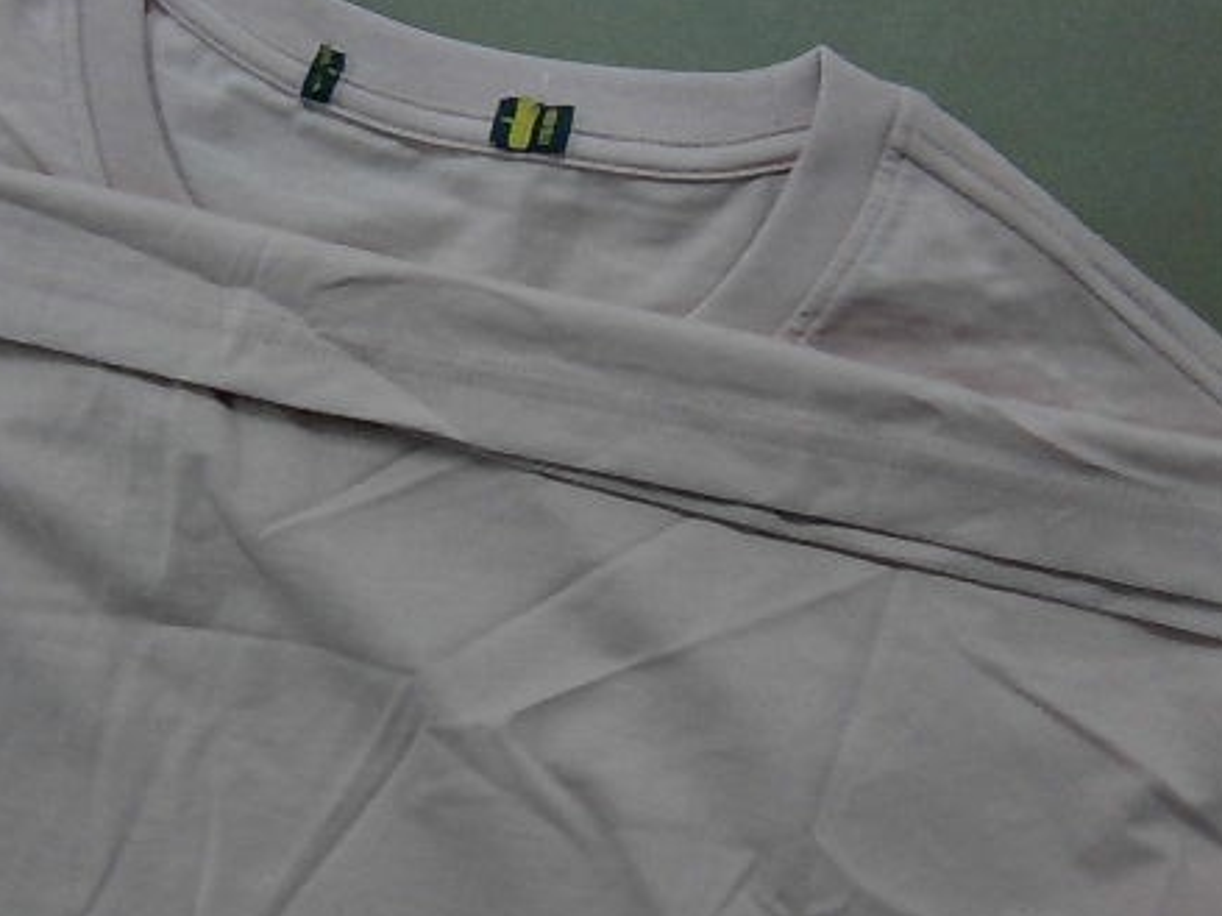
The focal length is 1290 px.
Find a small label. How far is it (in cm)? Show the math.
Position in the image: (527, 123)
Edge pixels: (494, 117), (567, 134)
Size in pixels = √((567 - 494)² + (134 - 117)²) = 75 px
Physical size ≈ 1.7 cm
Distance from the camera = focal length × physical size / size in pixels = 1290 × 1.7 / 75 = 29.2 cm
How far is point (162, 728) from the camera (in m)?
0.293
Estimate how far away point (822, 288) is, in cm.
27.7
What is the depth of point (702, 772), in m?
0.274
